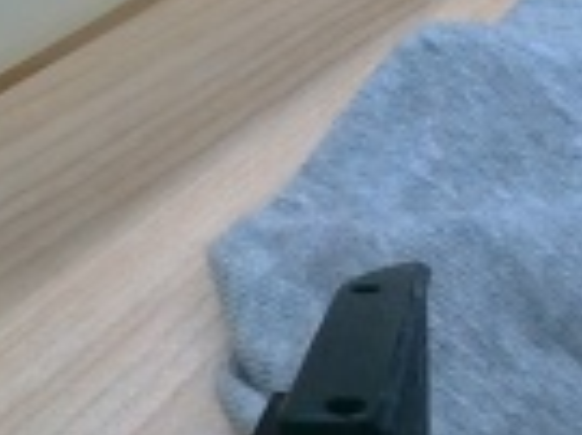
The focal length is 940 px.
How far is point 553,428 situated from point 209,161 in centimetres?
8.4

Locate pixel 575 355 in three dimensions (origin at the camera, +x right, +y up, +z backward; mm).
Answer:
(35, -17, -112)

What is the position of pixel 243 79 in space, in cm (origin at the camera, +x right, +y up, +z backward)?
(-0.8, 2.5, -17.9)

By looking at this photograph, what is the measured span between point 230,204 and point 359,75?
0.037 m

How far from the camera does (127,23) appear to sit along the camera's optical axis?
19.3 centimetres

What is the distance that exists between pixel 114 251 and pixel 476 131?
0.060 m

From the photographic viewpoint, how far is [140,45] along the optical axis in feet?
0.618

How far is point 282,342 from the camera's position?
12.3 cm

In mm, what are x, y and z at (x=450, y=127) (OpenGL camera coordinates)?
(25, 14, -147)

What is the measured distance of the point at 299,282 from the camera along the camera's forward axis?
133 millimetres

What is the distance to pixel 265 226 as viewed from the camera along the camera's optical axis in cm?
14.5

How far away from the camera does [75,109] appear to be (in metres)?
0.179

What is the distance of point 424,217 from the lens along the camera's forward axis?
136mm

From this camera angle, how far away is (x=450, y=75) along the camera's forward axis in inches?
5.97

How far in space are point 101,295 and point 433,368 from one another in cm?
5.9

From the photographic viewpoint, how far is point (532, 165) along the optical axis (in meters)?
0.141

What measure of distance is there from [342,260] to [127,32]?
0.264 ft
